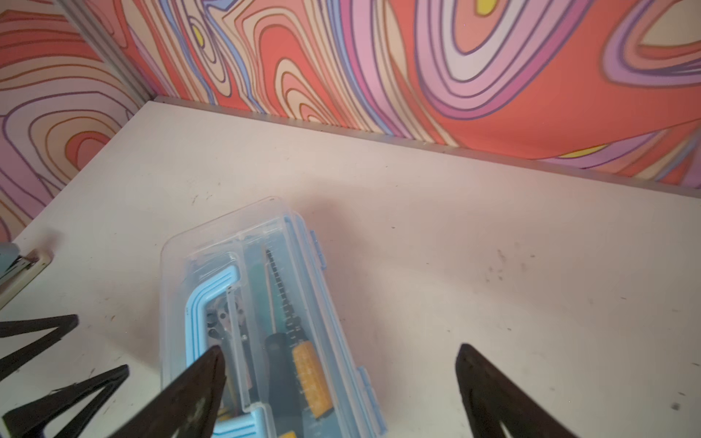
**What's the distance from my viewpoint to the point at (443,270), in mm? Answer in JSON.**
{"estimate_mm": 332}

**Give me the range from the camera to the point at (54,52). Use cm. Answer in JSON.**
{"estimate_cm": 49.3}

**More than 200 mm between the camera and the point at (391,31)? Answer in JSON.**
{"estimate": true}

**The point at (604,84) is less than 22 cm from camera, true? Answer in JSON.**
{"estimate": false}

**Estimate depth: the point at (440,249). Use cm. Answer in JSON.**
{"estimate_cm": 34.7}

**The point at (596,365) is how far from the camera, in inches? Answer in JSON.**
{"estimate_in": 10.4}

